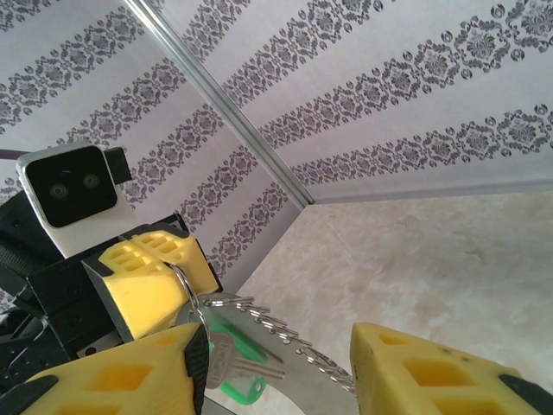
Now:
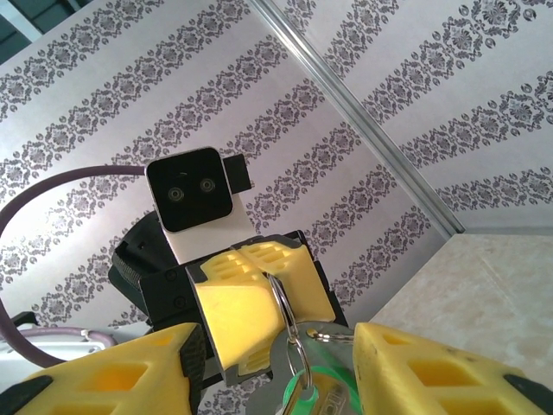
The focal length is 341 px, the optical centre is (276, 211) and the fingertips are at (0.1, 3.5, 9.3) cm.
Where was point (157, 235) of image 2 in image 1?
[30, 217]
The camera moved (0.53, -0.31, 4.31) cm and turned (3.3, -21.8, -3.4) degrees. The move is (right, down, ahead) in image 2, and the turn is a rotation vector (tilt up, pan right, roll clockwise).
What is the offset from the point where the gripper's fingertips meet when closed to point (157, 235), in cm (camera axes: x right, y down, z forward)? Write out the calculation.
In image 1: (30, 217)
Lens distortion: too large to triangulate
Estimated depth ≈ 25.9 cm
Right of the camera = (x − centre x) × depth ÷ focal length = (157 − 276) × 25.9 ÷ 341 = -9.0 cm
Down from the camera = (y − centre y) × depth ÷ focal length = (235 − 211) × 25.9 ÷ 341 = 1.8 cm
From the fingertips = (right, down, depth) − fingertips = (-9.0, 1.8, 25.9) − (0.1, 3.5, 9.3) = (-9.1, -1.7, 16.6) cm
Would the fingertips close on that exact spot? no
